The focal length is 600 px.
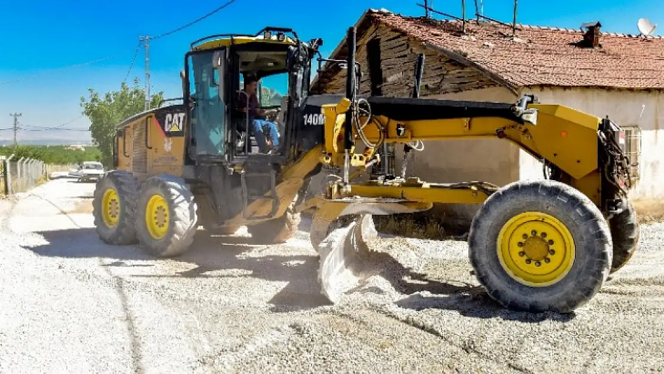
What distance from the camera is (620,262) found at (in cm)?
629

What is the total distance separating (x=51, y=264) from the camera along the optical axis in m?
8.09

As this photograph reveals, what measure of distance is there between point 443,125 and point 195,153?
13.6 ft

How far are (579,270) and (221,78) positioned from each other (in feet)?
17.8

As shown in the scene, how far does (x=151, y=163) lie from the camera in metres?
10.1

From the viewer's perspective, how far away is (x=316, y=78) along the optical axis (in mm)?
16906

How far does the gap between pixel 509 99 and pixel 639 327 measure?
7612mm

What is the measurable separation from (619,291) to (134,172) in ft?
26.6

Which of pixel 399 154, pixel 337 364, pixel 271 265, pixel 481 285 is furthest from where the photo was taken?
pixel 399 154

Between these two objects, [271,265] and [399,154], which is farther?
[399,154]

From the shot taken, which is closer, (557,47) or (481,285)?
(481,285)

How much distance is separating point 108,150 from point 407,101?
4661cm

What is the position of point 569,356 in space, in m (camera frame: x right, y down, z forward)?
(1.67, 1.19, 4.23)

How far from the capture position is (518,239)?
214 inches

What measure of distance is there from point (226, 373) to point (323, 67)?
4918mm

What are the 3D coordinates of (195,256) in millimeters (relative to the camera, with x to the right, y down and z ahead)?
(-2007, 1019, 8844)

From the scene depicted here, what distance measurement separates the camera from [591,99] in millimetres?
12547

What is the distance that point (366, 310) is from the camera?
5.47 meters

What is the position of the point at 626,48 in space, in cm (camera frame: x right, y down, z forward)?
(789, -371, 1617)

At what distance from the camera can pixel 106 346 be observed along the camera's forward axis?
4.70 metres

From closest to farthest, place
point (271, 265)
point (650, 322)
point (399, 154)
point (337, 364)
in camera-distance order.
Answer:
1. point (337, 364)
2. point (650, 322)
3. point (271, 265)
4. point (399, 154)

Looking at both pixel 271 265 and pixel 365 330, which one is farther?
pixel 271 265

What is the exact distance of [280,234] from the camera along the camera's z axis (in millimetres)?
9820
